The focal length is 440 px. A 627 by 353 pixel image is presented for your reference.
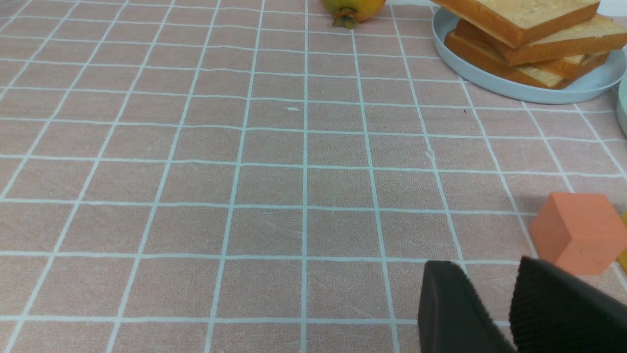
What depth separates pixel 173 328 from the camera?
0.21m

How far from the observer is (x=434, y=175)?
0.31 m

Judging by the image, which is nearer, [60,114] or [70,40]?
[60,114]

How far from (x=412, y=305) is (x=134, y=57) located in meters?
0.30

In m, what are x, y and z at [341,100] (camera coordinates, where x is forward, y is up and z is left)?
(0.367, 0.068, -0.021)

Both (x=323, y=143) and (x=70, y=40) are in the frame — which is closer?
(x=323, y=143)

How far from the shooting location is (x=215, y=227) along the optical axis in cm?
26.1

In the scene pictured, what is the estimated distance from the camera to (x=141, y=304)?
0.730 ft

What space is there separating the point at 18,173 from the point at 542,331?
0.967ft

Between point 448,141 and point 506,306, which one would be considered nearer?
point 506,306

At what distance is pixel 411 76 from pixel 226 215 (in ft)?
0.75

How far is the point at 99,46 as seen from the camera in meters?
0.39

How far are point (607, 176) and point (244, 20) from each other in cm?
35.1

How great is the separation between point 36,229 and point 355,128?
0.22 meters

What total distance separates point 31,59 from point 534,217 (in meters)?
0.40

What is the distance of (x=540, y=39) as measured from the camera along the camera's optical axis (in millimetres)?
365

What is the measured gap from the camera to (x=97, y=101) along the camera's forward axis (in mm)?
332

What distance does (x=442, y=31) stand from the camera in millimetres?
453

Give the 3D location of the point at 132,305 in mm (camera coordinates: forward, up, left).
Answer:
(222, -62, 92)

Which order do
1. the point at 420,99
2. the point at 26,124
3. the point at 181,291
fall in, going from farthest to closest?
the point at 420,99
the point at 26,124
the point at 181,291

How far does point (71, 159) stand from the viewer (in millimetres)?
287

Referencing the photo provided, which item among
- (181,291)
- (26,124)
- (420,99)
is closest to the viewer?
(181,291)

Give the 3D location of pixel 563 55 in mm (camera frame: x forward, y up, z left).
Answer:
(375, 107, -208)
